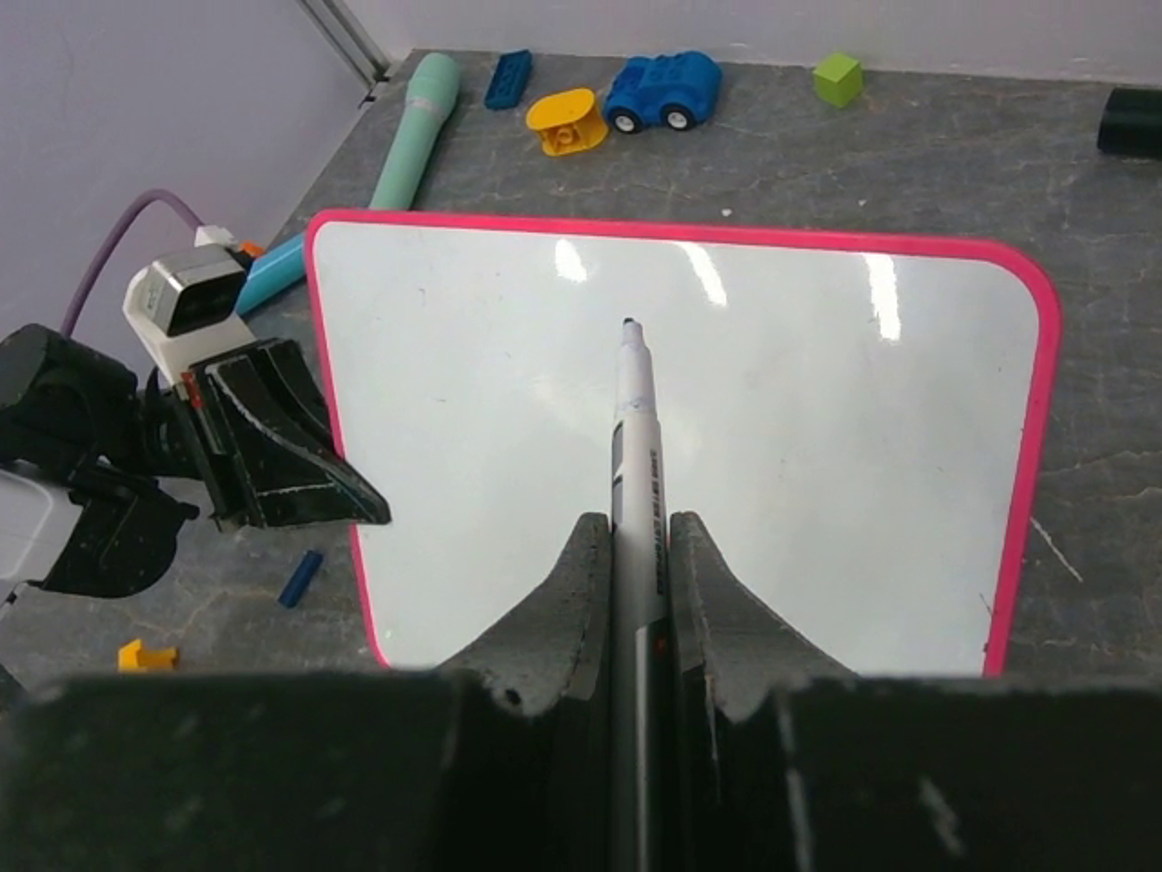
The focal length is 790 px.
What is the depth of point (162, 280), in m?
0.392
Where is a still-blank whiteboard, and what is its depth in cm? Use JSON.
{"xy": [857, 349], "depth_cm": 26.0}
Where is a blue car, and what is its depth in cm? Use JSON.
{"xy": [665, 89], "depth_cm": 61.5}
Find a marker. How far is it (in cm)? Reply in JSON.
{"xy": [638, 604], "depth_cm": 11.4}
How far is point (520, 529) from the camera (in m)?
0.376
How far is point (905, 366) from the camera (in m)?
0.254
